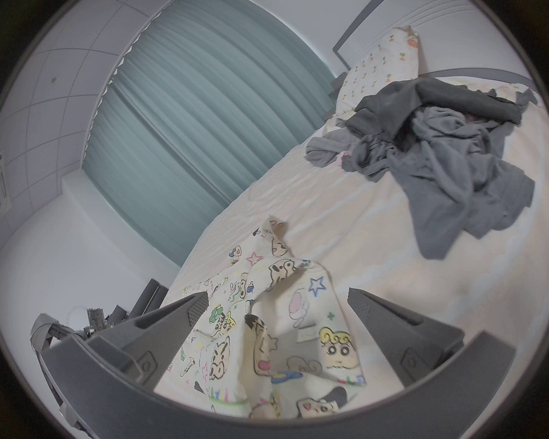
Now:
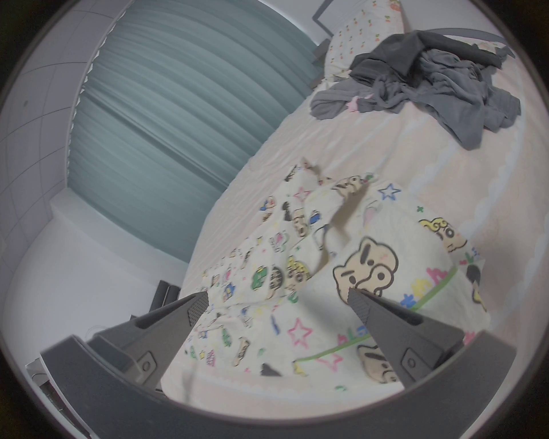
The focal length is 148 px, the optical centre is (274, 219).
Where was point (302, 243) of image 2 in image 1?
[239, 304]
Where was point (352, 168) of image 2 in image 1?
[308, 240]
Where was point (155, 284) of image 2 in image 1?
[146, 282]
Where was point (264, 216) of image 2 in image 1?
[232, 261]
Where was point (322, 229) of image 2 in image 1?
[249, 302]
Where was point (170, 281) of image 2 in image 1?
[160, 281]
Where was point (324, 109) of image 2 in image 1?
[316, 156]
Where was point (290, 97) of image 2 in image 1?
[302, 127]
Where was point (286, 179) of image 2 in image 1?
[253, 233]
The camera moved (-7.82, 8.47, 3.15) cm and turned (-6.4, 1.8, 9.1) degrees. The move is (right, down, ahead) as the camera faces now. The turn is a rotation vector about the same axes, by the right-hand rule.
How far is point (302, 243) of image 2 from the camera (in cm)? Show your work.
In image 1: (239, 304)
Lens distortion: too large to triangulate
Depth ~ 19.0 cm
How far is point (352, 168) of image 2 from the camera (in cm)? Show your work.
In image 1: (308, 240)
Lens distortion: too large to triangulate
Depth ~ 22.3 cm
